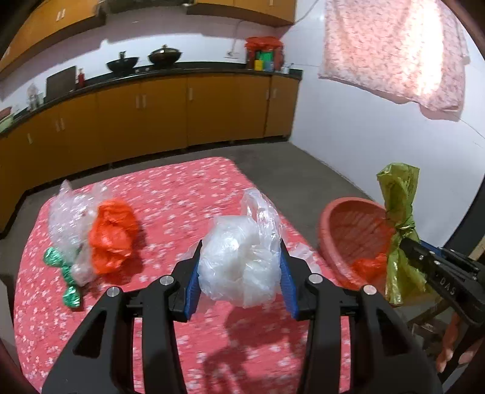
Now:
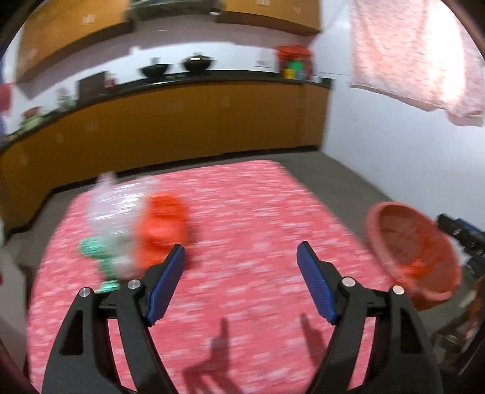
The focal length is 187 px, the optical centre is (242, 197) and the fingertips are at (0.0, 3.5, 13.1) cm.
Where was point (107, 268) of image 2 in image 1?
[67, 276]
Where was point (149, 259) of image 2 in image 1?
[103, 266]
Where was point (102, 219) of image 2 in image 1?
[62, 228]
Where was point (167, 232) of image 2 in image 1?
[117, 239]
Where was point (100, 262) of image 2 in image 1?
[61, 271]
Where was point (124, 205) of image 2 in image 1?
[78, 214]
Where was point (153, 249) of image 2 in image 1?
[105, 256]
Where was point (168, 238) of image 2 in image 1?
[118, 244]
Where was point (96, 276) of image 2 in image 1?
[59, 284]
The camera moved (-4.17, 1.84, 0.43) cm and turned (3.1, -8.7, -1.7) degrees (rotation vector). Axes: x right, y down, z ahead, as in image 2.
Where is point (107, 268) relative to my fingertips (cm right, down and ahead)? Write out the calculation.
Match in image 1: (67, 276)
Lens distortion: too large to triangulate
Estimated depth ≈ 17.4 cm
Right of the camera ≈ -16.8 cm
Down from the camera ≈ 8.9 cm
Offset = (right, down, depth) - fingertips = (-16.8, 8.9, 17.4) - (0.0, 3.5, 13.1) = (-16.8, 5.4, 4.3) cm
If I closed now, would that point be between the fingertips? no
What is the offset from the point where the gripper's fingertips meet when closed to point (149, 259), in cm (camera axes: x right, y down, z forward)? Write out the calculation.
Match in image 1: (103, 266)
Lens distortion: too large to triangulate
Estimated depth ≈ 19.3 cm
Right of the camera ≈ -11.0 cm
Down from the camera ≈ 7.4 cm
Offset = (right, down, depth) - fingertips = (-11.0, 7.4, 19.3) - (0.0, 3.5, 13.1) = (-11.0, 3.9, 6.2) cm
If I closed now, would that point be between the fingertips? no
